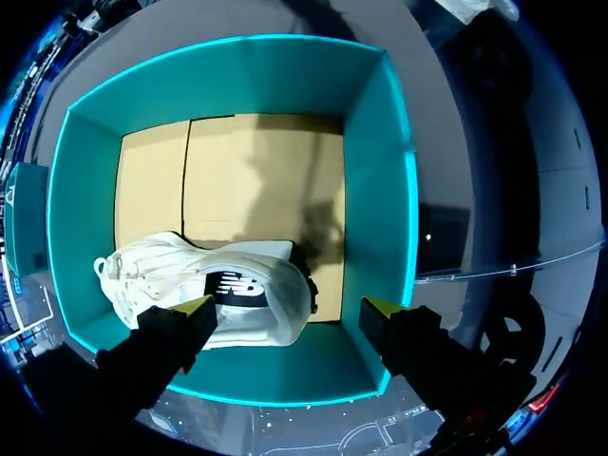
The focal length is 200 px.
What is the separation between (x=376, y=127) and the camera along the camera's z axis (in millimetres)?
150

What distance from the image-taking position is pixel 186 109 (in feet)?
0.64

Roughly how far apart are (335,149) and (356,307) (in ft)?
0.64

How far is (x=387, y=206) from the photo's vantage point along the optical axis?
0.476ft

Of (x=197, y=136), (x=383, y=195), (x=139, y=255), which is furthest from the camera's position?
(x=197, y=136)

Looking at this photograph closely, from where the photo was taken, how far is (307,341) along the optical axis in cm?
21.2

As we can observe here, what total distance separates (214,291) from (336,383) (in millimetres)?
157

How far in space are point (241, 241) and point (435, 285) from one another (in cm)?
31.3

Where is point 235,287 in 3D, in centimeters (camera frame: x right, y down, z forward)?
(-6.7, 6.3, 20.0)

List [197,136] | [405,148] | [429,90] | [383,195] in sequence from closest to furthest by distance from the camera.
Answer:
[405,148]
[383,195]
[197,136]
[429,90]

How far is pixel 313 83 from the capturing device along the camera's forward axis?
166mm

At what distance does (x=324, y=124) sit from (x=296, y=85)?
0.08 metres

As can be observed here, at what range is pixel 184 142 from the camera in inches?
8.94

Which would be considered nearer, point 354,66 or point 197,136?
point 354,66

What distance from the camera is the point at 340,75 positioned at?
0.488ft

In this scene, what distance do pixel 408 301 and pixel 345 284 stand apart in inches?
5.12

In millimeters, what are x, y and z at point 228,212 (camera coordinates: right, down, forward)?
(-86, -19, 238)

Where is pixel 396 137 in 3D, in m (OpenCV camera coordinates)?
(0.071, -0.065, 0.123)

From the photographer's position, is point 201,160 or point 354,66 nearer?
point 354,66

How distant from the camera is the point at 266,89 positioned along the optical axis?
0.18 m

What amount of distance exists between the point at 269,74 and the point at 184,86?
9.2 centimetres

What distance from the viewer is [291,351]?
0.19 meters
